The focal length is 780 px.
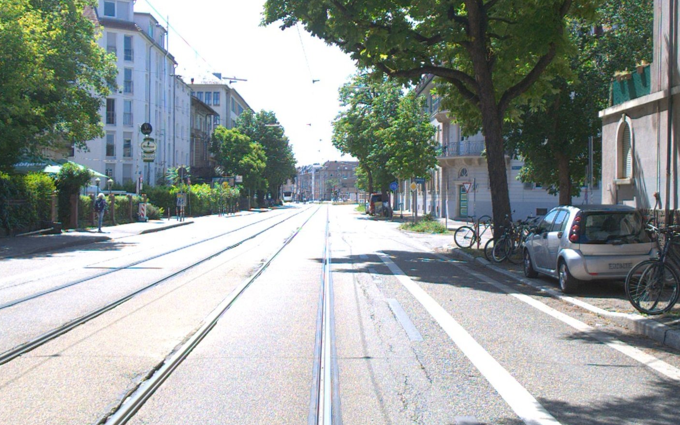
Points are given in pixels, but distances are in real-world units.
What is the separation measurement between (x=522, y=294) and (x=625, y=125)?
13285mm

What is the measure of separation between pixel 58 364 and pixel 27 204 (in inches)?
948

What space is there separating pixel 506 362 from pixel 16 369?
14.2 feet

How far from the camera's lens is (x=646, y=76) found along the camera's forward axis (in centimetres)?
2237

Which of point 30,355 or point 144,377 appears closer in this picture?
point 144,377

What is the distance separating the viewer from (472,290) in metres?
13.0

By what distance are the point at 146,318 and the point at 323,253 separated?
38.0ft

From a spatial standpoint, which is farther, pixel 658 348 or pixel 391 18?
pixel 391 18

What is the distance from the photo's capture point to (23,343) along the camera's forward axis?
7.96 metres

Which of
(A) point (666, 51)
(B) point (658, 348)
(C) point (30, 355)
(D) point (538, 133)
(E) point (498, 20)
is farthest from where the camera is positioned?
(D) point (538, 133)

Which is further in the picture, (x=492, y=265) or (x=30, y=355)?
(x=492, y=265)

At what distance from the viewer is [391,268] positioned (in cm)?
1675

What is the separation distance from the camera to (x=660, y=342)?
860 cm

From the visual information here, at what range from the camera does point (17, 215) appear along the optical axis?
2815cm

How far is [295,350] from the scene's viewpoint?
25.0ft

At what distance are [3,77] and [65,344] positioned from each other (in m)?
18.4

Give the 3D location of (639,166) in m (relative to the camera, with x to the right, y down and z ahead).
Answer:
(8.70, -1.28, 22.59)

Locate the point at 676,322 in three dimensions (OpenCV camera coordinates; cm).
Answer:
(376, 117, 870)

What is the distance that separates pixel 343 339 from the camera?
8357 mm

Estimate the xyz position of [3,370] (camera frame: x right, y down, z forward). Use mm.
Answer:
(-2863, 1280, 6691)

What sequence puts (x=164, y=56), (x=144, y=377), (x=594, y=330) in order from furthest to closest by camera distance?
(x=164, y=56), (x=594, y=330), (x=144, y=377)

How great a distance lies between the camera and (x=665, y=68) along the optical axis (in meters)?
20.8

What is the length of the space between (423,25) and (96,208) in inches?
669
